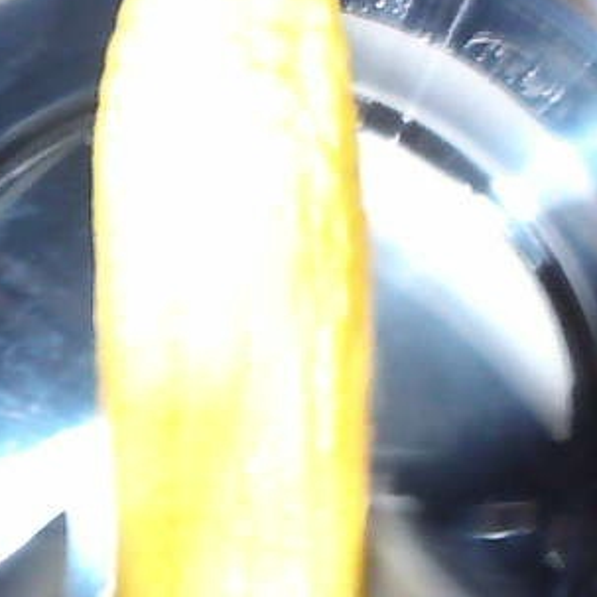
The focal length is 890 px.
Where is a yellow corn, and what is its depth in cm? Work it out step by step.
Location: (231, 328)
Opposite edges: (97, 359), (371, 359)
Span in the image = 371 − 97 = 274 px
Physical span ≈ 3.4 cm
Depth = focal length × physical span / span in the image = 890 × 3.4 / 274 = 11.0 cm
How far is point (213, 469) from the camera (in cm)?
10.5
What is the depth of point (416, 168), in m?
0.173
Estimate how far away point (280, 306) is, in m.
0.106
